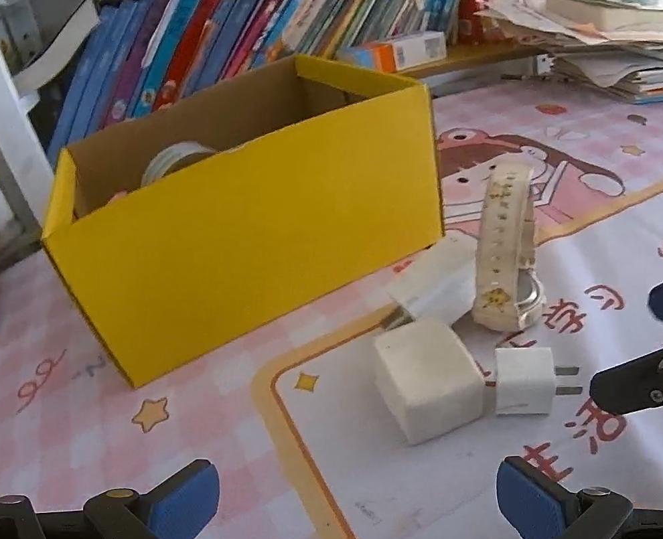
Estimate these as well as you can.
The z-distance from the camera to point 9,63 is 542mm.
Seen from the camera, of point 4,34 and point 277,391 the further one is point 4,34.
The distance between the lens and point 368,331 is 294mm.
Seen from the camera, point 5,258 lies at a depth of 557mm.
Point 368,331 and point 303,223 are 74mm apart.
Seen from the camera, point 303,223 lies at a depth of 295mm.
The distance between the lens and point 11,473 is 257mm.
